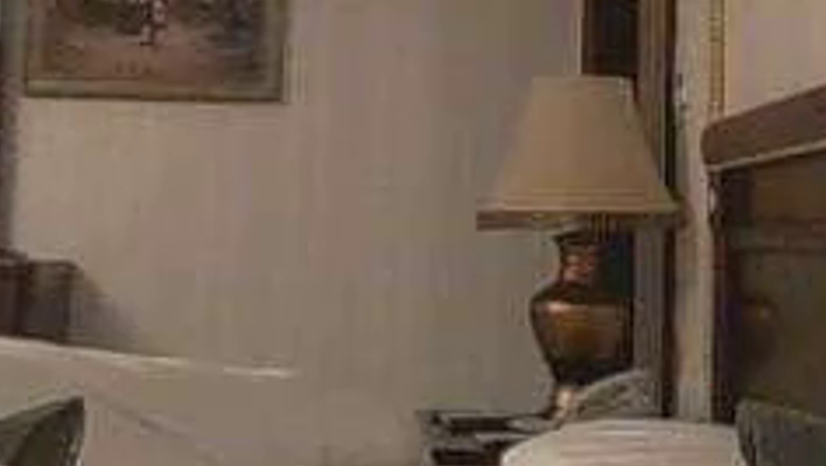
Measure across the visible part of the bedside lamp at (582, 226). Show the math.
Physical span ≈ 55.2 cm
Edges: (529, 89), (626, 341)
Span in the image = sqrt((626 - 529)^2 + (341 - 89)^2) = 270 px
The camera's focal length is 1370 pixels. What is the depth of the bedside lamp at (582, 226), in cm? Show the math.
Depth = focal length * physical span / span in the image = 1370 * 55.2 / 270 = 280.1 cm
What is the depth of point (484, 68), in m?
4.13
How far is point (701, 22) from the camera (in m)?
2.73
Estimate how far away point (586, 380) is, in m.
2.79
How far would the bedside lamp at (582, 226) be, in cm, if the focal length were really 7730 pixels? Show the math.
Depth = focal length * physical span / span in the image = 7730 * 55.2 / 270 = 1580.4 cm
